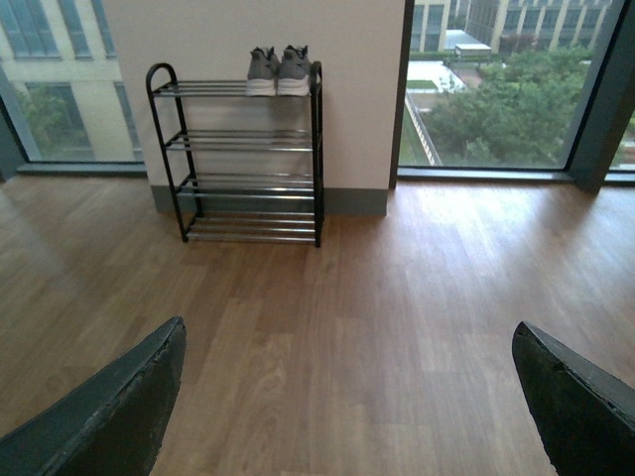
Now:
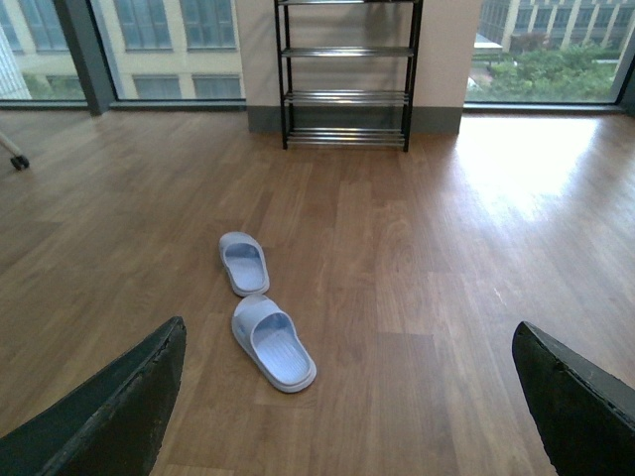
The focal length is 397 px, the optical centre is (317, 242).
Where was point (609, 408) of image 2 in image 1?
on the gripper
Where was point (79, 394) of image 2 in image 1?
on the gripper
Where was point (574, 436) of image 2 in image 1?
on the gripper
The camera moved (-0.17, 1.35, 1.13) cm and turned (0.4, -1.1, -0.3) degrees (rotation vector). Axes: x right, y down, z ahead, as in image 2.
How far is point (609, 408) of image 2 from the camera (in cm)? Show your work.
In image 1: it moves with the camera, so can't triangulate
Depth by eye: about 7.0 cm
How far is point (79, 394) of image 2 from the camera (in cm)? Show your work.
In image 1: it moves with the camera, so can't triangulate
Depth by eye: about 7.1 cm
